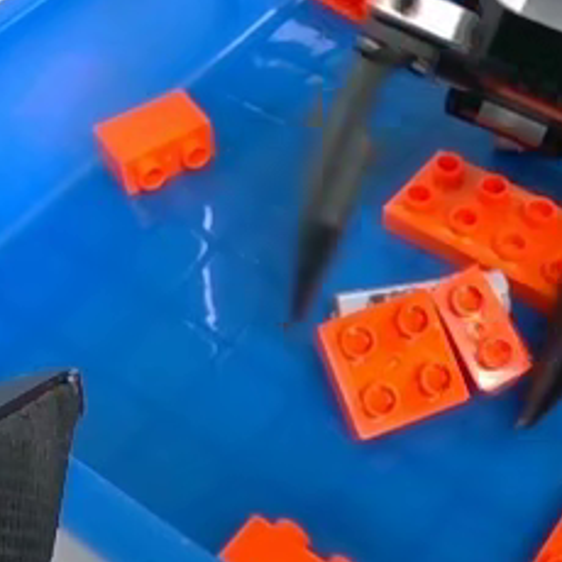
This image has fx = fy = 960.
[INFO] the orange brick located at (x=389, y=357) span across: 2.9 cm
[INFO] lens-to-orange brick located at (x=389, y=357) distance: 22.8 cm
